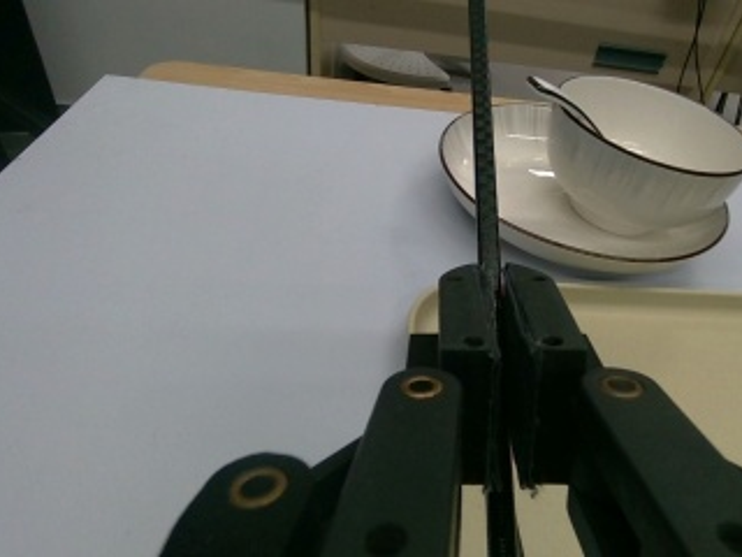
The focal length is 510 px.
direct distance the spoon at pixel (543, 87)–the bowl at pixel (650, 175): 6.8 cm
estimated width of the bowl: 10.1 cm
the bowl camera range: 24.7 cm
